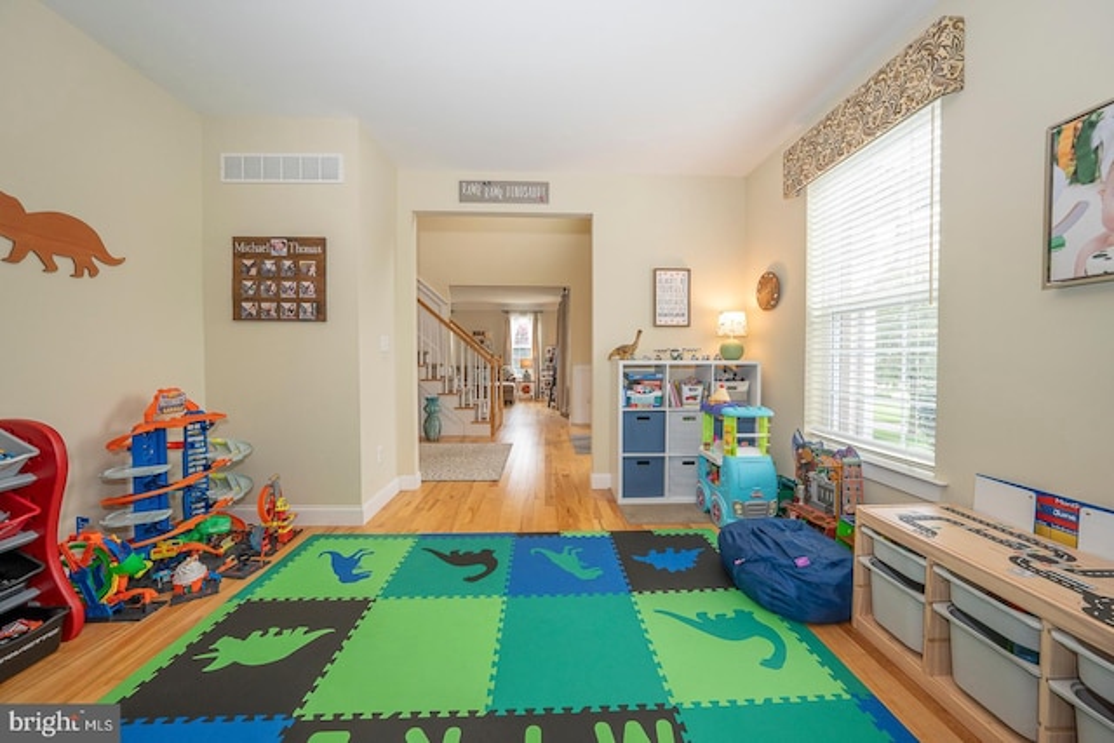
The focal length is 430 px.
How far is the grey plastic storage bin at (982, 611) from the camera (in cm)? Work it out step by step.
Edge pixels: (935, 570), (1041, 627)
Actual span: about 34.9 cm
Span in pixels = sqrt((1041 - 935)^2 + (627 - 570)^2) = 120 px
Distance = focal length * actual span / span in pixels = 430 * 34.9 / 120 = 125.1 cm
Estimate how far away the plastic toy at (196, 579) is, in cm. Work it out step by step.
Edge pixels: (171, 578), (221, 578)
Actual span: about 24.9 cm
Span in pixels = 221 - 171 = 50 px
Distance = focal length * actual span / span in pixels = 430 * 24.9 / 50 = 214.1 cm
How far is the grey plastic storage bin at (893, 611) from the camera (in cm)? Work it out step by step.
Edge pixels: (861, 558), (921, 653)
Actual span: about 43.1 cm
Span in pixels = sqrt((921 - 861)^2 + (653 - 558)^2) = 112 px
Distance = focal length * actual span / span in pixels = 430 * 43.1 / 112 = 165.5 cm
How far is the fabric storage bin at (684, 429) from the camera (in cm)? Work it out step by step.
Edge pixels: (684, 410), (684, 455)
Actual span: about 36.0 cm
Span in pixels = 455 - 410 = 45 px
Distance = focal length * actual span / span in pixels = 430 * 36.0 / 45 = 344.0 cm
